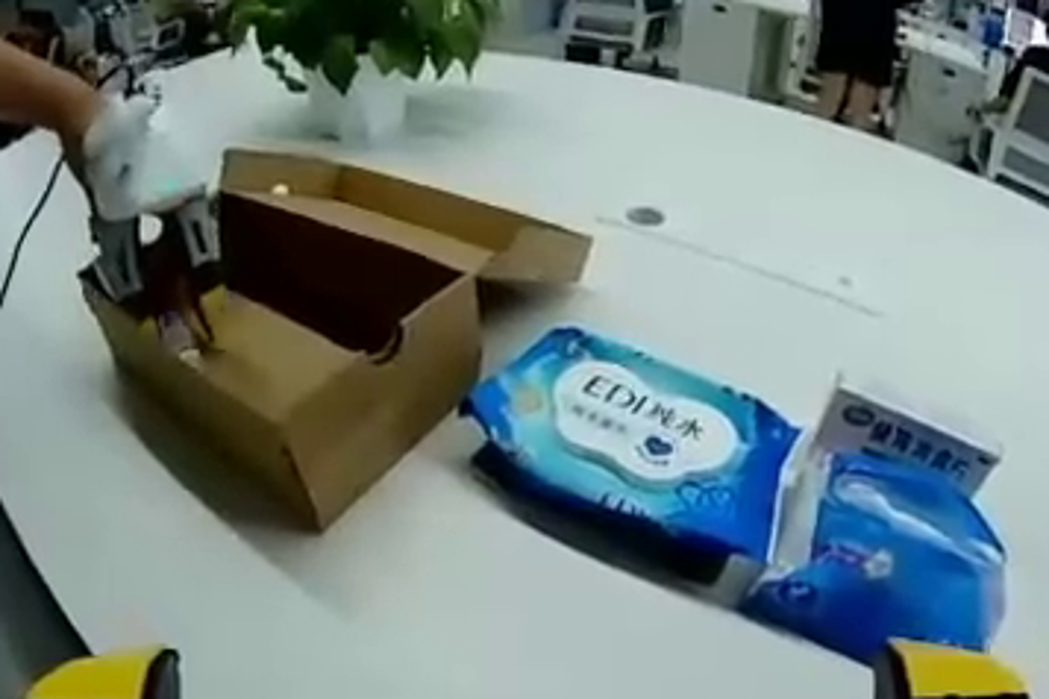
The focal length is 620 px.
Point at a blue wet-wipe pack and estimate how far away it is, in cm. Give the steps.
Position in the image: (668, 456)
Endpoints: (477, 388), (774, 508)
Size in pixels = sqrt((774 - 477)**2 + (508 - 388)**2) = 320 px
True size ~ 17.6 cm
Depth = focal length * true size / size in pixels = 620 * 17.6 / 320 = 34.1 cm
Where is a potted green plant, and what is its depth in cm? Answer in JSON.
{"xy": [348, 22], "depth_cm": 65.2}
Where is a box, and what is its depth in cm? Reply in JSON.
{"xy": [348, 324], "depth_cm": 45.8}
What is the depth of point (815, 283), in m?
0.52
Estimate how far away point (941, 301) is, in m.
0.51
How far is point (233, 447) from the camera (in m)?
0.34
